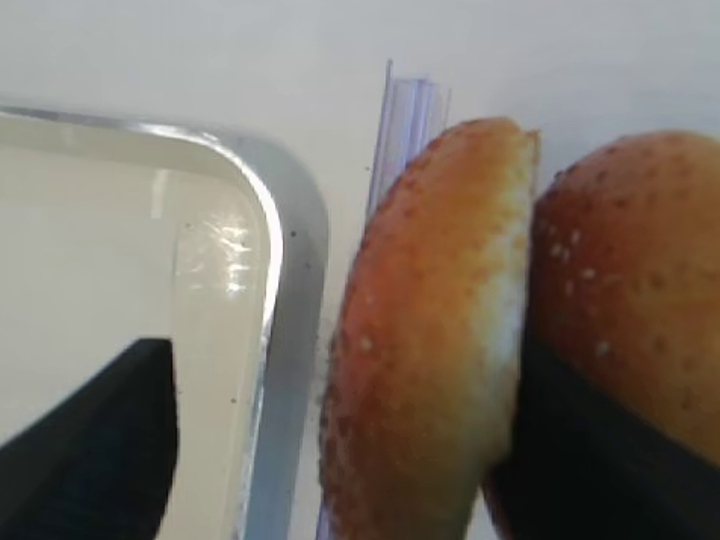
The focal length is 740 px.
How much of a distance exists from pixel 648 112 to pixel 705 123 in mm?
14

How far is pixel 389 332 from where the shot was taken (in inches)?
4.30

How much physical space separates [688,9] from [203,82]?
12.9cm

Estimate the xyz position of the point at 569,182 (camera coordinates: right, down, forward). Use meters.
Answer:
(0.039, -0.017, 0.140)

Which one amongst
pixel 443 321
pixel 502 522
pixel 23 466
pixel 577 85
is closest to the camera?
pixel 23 466

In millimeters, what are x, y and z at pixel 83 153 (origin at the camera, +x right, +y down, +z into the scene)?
(-78, -33, 204)

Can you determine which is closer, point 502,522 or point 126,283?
point 502,522

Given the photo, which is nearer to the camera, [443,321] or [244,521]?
[443,321]

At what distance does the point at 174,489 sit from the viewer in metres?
0.211

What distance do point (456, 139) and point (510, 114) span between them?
7.2 centimetres

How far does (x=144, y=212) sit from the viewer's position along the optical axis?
0.205 meters

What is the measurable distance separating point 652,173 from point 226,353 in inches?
4.95

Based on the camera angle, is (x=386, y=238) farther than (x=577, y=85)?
No

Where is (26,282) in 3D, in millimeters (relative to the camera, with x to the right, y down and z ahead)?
(-96, 3, 211)

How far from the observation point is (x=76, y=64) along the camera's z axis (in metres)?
0.207

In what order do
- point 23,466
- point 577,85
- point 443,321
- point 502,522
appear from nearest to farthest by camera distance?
point 23,466
point 443,321
point 502,522
point 577,85

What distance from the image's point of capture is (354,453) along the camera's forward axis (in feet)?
0.370

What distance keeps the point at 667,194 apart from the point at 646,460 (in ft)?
0.165

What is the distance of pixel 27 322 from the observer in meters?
0.212

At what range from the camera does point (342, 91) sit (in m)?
0.200

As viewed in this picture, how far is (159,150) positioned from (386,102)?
0.204 feet

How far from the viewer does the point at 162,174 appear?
0.669ft

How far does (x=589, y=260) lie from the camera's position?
12.0 centimetres
